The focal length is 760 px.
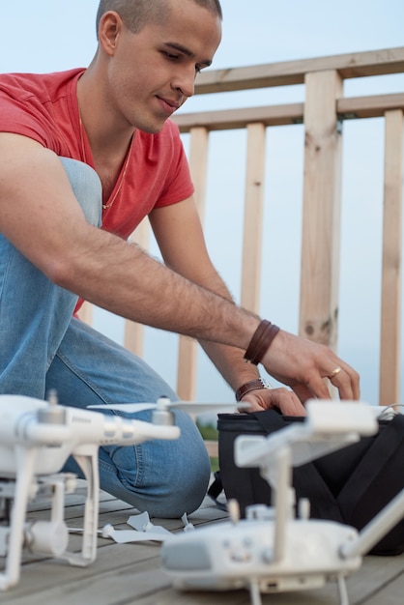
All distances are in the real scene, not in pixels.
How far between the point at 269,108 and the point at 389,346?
0.87m

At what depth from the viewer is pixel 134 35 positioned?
169 cm

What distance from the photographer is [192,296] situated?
4.16ft

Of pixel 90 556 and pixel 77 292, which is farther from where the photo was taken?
pixel 77 292

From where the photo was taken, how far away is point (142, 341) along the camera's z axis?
265 centimetres

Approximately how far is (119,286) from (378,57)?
1.47 m

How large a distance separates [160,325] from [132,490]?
1.58 ft

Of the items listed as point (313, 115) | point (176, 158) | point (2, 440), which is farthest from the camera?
point (313, 115)

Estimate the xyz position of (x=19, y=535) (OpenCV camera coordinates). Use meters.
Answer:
(-0.20, 0.25, 0.82)

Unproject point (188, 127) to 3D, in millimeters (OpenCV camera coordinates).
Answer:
(-45, -610, 2631)

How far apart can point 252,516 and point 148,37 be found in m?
1.18

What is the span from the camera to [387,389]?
87.0 inches

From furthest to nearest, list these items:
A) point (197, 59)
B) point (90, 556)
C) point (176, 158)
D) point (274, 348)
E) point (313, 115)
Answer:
1. point (313, 115)
2. point (176, 158)
3. point (197, 59)
4. point (274, 348)
5. point (90, 556)

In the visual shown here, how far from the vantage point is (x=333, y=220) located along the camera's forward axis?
2.33 meters

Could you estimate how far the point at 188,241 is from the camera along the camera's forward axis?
200 centimetres

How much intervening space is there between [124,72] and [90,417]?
1.05 metres

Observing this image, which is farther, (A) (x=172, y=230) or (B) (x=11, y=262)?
(A) (x=172, y=230)

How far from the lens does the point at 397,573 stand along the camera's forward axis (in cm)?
108

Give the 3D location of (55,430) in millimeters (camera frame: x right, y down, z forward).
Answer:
(-152, 133, 784)

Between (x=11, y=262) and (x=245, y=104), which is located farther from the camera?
(x=245, y=104)

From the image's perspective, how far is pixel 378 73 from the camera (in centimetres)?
237

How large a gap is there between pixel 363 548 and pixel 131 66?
1256mm

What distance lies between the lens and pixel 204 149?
2625 millimetres
